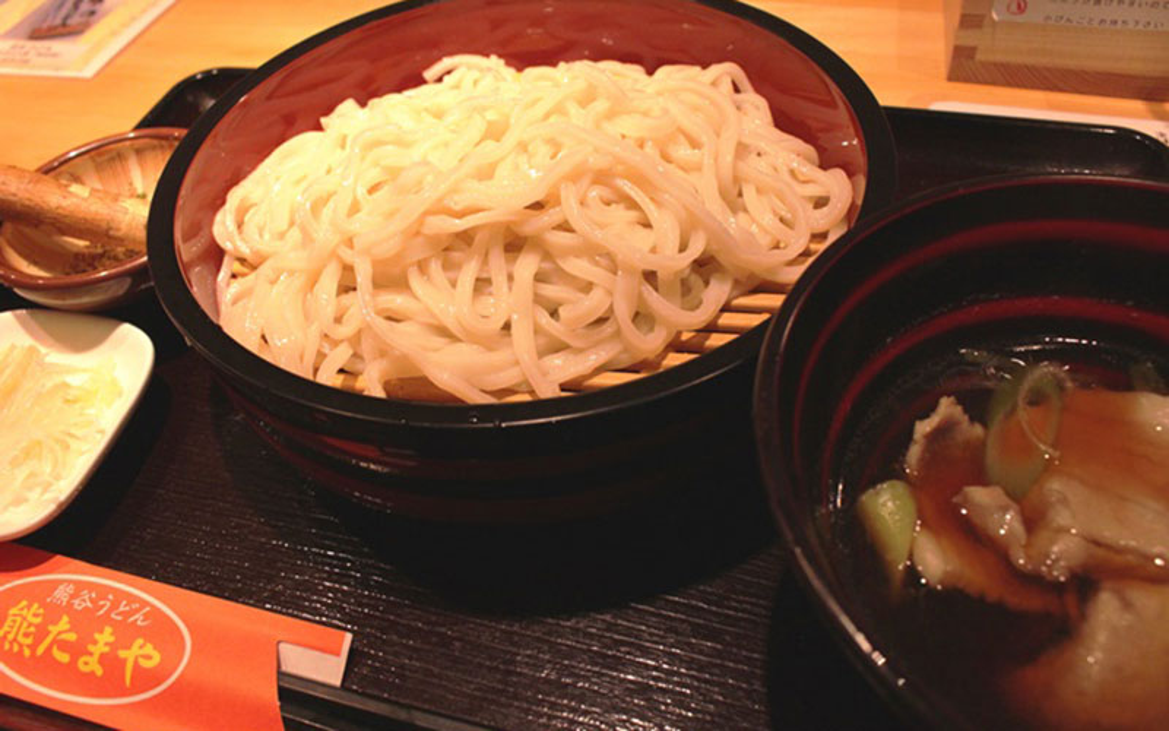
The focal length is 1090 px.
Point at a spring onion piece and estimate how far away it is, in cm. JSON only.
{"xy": [1023, 429], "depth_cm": 25.4}
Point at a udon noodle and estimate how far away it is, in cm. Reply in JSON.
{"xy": [516, 222], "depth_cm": 31.7}
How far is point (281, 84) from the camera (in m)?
0.395
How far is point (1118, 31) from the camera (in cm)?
42.9
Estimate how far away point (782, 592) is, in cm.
29.0
